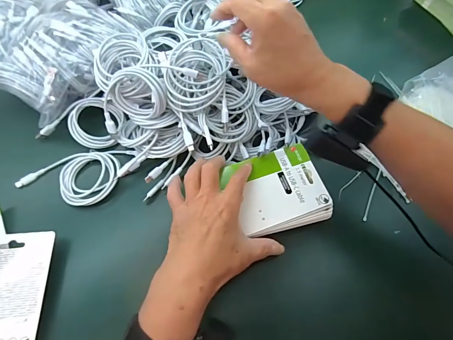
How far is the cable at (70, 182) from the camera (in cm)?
45.6
